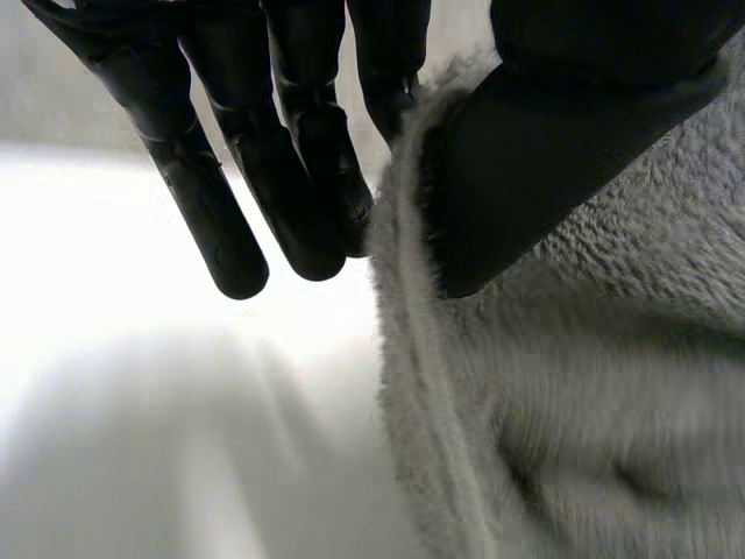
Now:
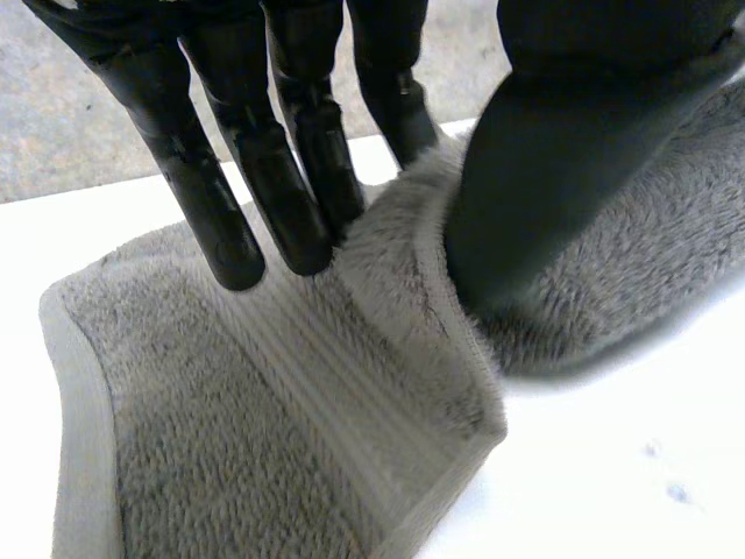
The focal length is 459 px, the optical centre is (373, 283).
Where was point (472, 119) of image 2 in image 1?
hidden
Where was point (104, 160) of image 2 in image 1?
[25, 127]
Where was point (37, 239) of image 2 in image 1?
out of view
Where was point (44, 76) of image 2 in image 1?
out of view
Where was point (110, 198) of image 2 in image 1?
[14, 174]
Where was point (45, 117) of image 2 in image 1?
out of view
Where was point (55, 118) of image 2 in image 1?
out of view
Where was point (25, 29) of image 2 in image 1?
out of view
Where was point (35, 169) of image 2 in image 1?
out of view
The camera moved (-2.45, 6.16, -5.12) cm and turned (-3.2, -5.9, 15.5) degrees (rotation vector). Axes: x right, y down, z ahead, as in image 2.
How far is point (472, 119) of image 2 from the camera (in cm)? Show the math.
Match in image 1: hidden, so can't triangulate
Estimated depth ≈ 82.1 cm
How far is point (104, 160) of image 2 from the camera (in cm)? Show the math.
Match in image 1: (25, 127)
Lens distortion: small
Corrected for the turn = (25, 127) rotated by (3.2, 5.9, -15.5) degrees = (60, 198)
Shift in x = 60 - 104 = -44 px
Pixels from centre = 60 - 373 = -313 px
Depth = (focal length × move right - pixels from centre × move ahead) / shift = (459 × (-2.45) - (-313) × (-5.12)) / (-44) = (-1124.55 - 1602.56) / (-44) = -2727.11 / (-44) = 62.0 cm
